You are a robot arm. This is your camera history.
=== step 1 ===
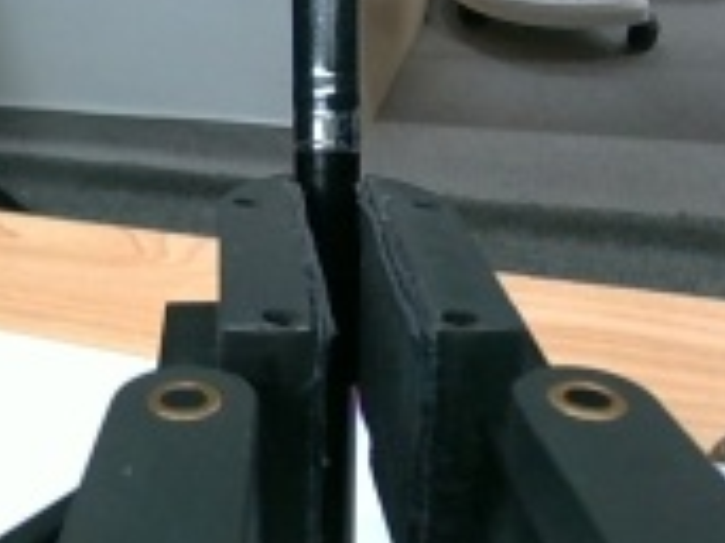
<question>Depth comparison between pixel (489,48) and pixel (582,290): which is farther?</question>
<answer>Comparing pixel (582,290) and pixel (489,48), the more distant object is pixel (489,48).</answer>
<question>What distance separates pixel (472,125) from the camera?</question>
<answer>The scene depth at pixel (472,125) is 5.3 feet.</answer>
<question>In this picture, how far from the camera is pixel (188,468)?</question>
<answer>The picture puts pixel (188,468) at a depth of 0.2 feet.</answer>
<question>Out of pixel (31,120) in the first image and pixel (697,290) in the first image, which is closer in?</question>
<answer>Between pixel (31,120) in the first image and pixel (697,290) in the first image, the one closer to the camera is pixel (697,290) in the first image.</answer>
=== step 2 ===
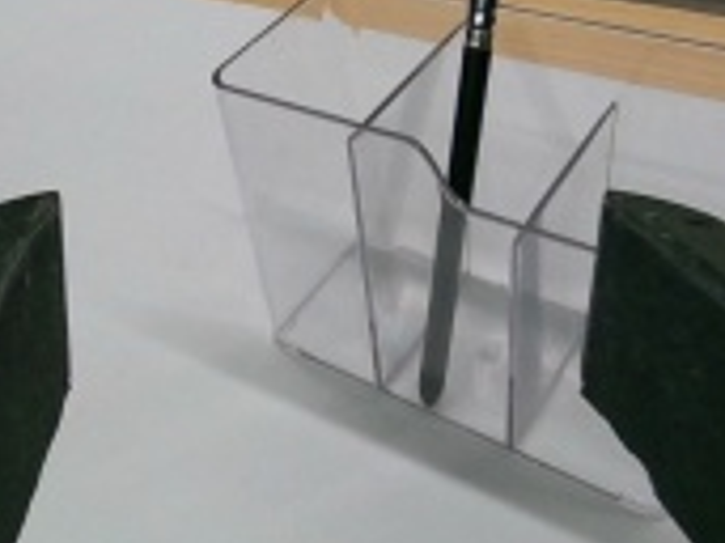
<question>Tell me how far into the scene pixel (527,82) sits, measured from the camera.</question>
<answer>The distance between the lens and pixel (527,82) is 0.8 feet.</answer>
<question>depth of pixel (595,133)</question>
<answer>The estimated depth of pixel (595,133) from the camera is 0.8 feet.</answer>
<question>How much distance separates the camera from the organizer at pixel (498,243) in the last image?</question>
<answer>The distance between the camera and the organizer at pixel (498,243) in the last image comes out to 0.7 feet.</answer>
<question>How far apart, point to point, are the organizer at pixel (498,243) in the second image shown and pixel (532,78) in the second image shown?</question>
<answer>The distance from the organizer at pixel (498,243) in the second image shown to pixel (532,78) in the second image shown is 0.2 feet.</answer>
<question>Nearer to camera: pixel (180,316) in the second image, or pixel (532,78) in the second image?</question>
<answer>Between pixel (180,316) in the second image and pixel (532,78) in the second image, the lens is nearest to pixel (532,78) in the second image.</answer>
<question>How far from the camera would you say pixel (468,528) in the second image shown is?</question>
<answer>Measured from the camera, pixel (468,528) in the second image shown is 0.8 feet away.</answer>
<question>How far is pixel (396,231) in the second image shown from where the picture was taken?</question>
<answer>Pixel (396,231) in the second image shown lies at roughly 0.7 feet from the camera.</answer>
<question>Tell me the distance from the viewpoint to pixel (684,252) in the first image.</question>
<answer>From the look of it, pixel (684,252) in the first image is 4.3 feet from the camera.</answer>
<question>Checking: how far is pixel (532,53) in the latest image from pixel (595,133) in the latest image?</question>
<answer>The actual distance between pixel (532,53) in the latest image and pixel (595,133) in the latest image is close to 0.1 feet.</answer>
